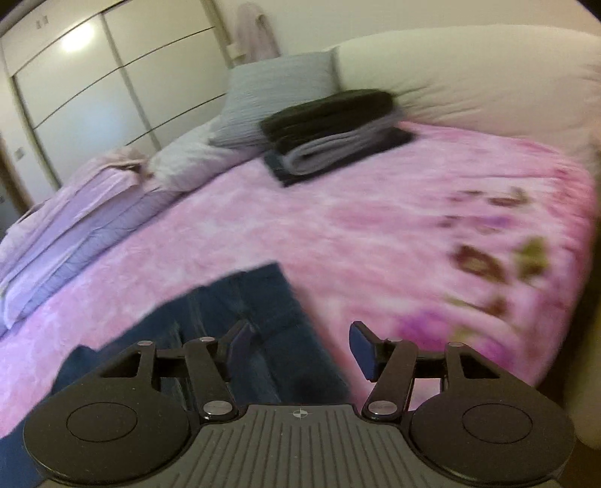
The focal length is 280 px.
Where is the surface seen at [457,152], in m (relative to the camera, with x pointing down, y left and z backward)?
(-0.193, -0.279, -0.412)

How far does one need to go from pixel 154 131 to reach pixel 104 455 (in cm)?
232.4

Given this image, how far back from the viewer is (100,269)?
0.621 m

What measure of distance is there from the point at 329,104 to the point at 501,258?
1.449 ft

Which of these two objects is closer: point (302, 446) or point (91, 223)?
point (302, 446)

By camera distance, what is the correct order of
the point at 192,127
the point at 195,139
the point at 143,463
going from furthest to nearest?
the point at 192,127 → the point at 195,139 → the point at 143,463

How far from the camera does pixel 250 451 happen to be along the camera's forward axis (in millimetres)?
44

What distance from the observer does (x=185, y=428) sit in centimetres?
4.8

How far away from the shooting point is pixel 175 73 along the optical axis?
1.635 metres

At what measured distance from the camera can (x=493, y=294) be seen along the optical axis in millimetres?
197

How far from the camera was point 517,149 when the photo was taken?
0.348 meters

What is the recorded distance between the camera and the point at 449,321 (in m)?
0.201

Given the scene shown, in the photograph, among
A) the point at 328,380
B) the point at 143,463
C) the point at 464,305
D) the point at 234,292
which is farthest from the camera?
the point at 234,292

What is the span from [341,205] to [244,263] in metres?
0.167

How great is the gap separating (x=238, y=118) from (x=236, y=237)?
0.486 m

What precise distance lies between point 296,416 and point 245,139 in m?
0.847

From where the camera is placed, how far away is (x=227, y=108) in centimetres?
77.6

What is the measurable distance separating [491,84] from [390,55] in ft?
1.022

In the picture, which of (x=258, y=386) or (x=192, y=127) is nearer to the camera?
(x=258, y=386)

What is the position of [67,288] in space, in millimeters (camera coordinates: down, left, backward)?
(84, 701, -625)

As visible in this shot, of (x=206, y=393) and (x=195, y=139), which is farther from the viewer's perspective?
(x=195, y=139)

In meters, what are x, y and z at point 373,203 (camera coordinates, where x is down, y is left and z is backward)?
(-0.082, -0.105, -0.384)

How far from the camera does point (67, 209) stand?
60.0cm
